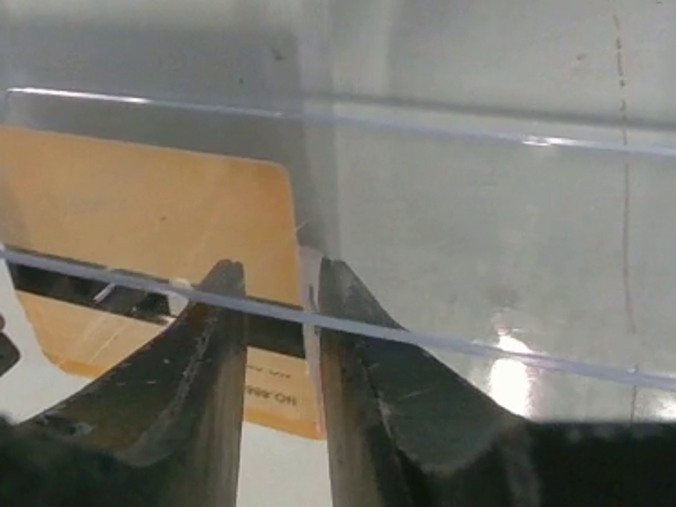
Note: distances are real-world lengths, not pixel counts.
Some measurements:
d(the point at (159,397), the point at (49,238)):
113 mm
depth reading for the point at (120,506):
47 mm
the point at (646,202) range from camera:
150 mm
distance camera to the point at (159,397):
85 mm
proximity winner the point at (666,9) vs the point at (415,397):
the point at (415,397)
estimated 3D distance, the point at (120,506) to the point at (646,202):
127 mm
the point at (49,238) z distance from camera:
185 mm
